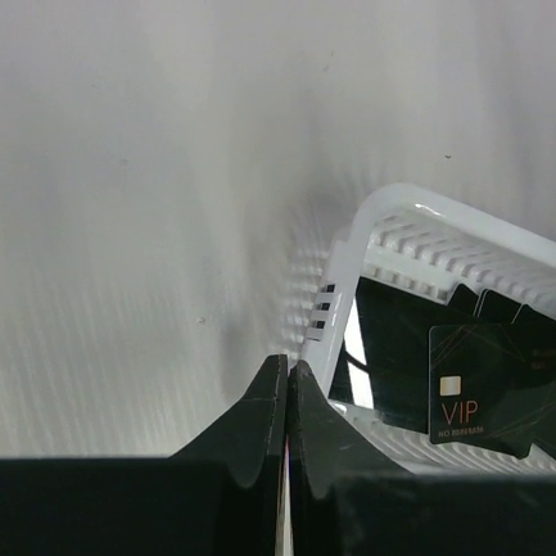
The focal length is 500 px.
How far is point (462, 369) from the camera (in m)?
0.23
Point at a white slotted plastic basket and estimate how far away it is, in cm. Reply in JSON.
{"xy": [417, 240], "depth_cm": 22.5}
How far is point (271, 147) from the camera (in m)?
0.20
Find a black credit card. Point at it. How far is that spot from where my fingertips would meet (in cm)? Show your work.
Where the fingertips would meet: at (285, 373), depth ≈ 14.9 cm
Black credit card: at (500, 375), depth ≈ 24.1 cm
Forward = object depth - fingertip depth = 24.1 - 14.9 = 9.2 cm
Right of the fingertips ≈ 10.4 cm
Down from the fingertips ≈ 1.3 cm
Total distance = √(forward² + right² + down²) = √(9.2² + 10.4² + 1.3²) = 13.9 cm
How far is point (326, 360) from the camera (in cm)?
17.5
